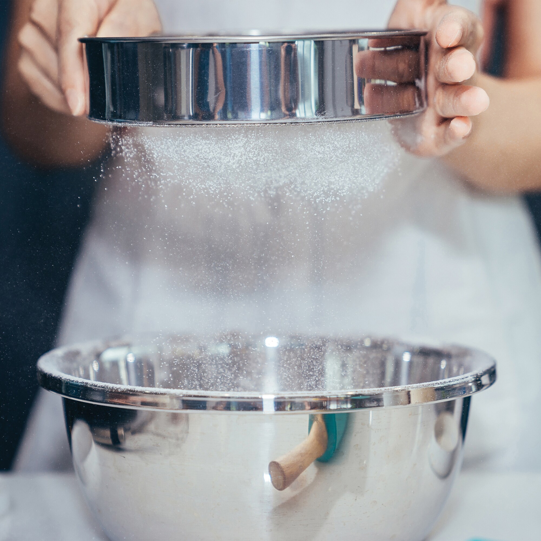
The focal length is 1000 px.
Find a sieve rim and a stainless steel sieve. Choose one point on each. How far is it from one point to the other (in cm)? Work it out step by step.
Sieve rim: at (252, 37), depth ≈ 57.6 cm
Stainless steel sieve: at (256, 79), depth ≈ 58.1 cm
Gap across the image ≈ 2.3 cm
Depth gap = 58.1 − 57.6 = 0.5 cm
Straight-line distance = √(gap across the image² + depth gap²) = √(2.3² + 0.5²) = 2.4 cm
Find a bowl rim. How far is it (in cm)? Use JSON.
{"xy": [261, 399], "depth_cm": 58.8}
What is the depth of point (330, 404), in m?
0.59
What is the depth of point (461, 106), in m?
0.67
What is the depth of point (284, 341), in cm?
84.5
